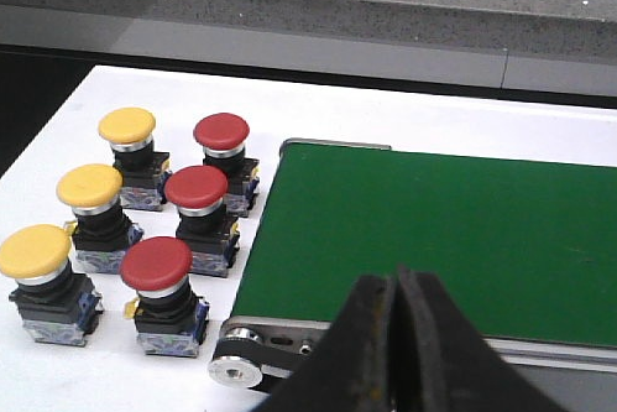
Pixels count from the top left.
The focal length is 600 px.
Prompt: Reading the picture like a line of English text, which of the red button at (156, 262) or the yellow button at (35, 251) would you reach last?
Response: the red button

Prompt: Scanning the image like a line of Arabic text, which would you come to first, the yellow button at (35, 251) or the red button at (156, 262)?
Response: the red button

